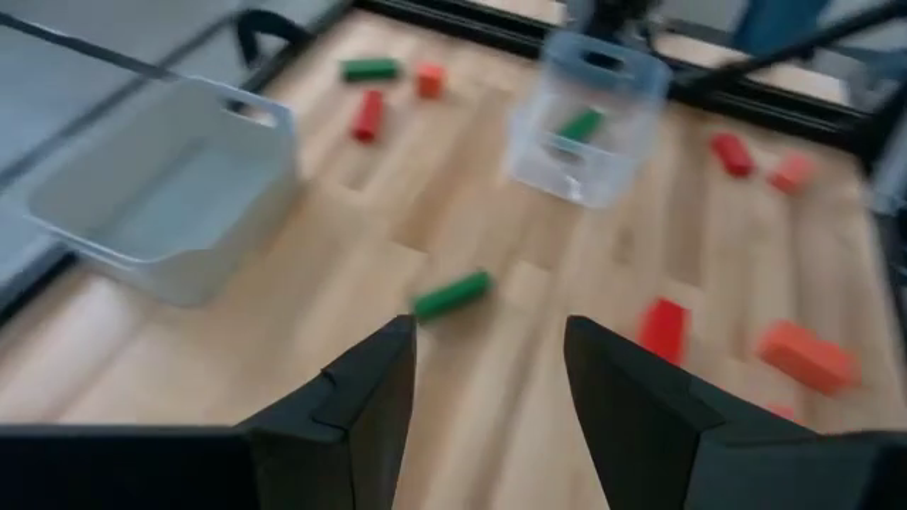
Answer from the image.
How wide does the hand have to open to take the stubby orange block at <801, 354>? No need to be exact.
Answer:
4 cm
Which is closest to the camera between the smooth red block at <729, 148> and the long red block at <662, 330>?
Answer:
The long red block
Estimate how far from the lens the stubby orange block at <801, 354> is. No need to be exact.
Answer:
38 cm
